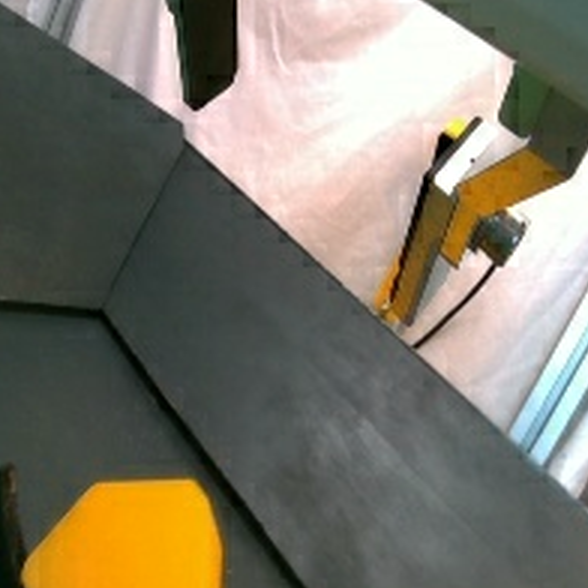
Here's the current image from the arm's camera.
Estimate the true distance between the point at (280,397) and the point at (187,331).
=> Somewhere around 107 mm.
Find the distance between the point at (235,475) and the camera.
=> It's roughly 396 mm from the lens.
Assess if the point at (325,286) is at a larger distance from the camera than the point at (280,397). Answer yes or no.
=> yes
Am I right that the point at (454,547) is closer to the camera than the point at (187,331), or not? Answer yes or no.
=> yes
